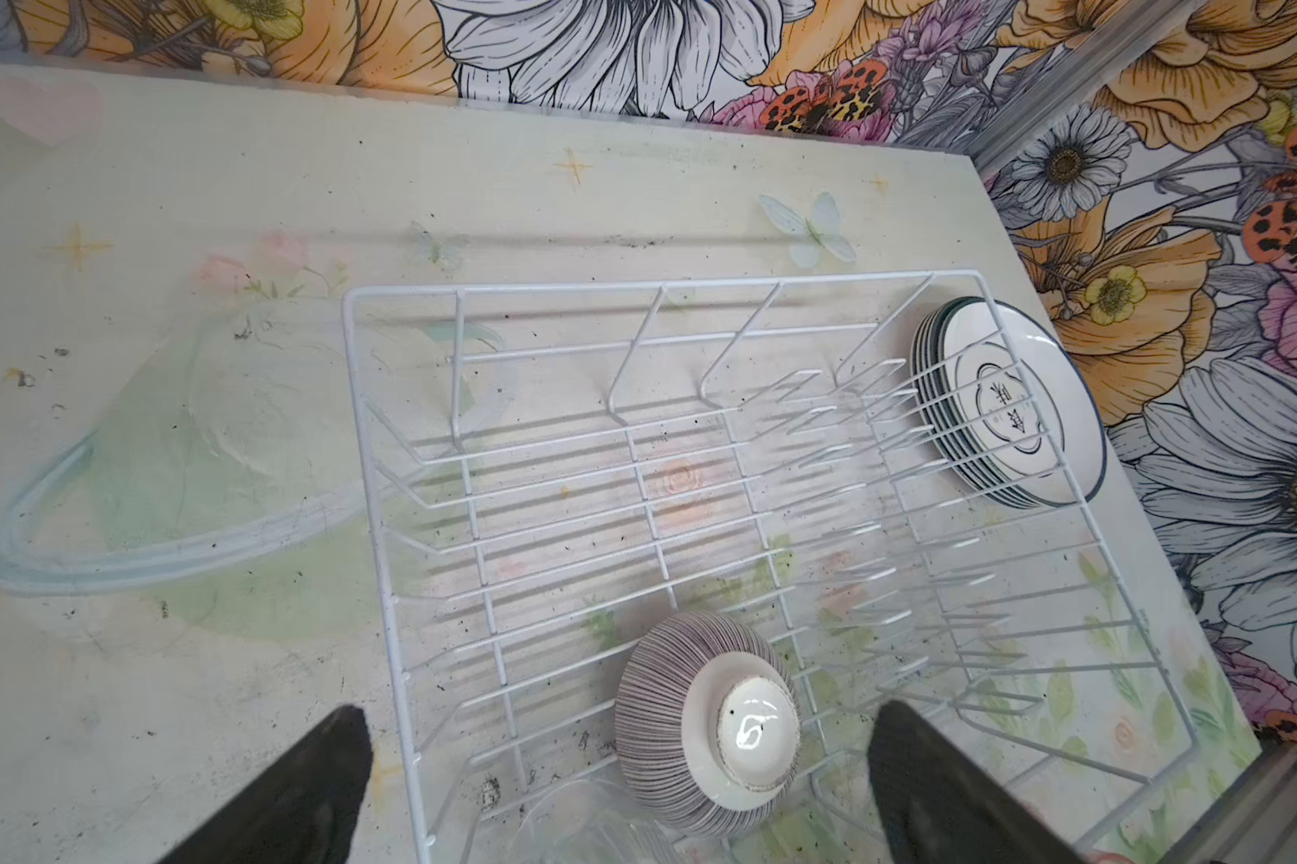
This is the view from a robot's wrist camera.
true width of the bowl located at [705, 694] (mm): 97
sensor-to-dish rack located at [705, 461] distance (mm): 397
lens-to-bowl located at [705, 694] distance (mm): 265
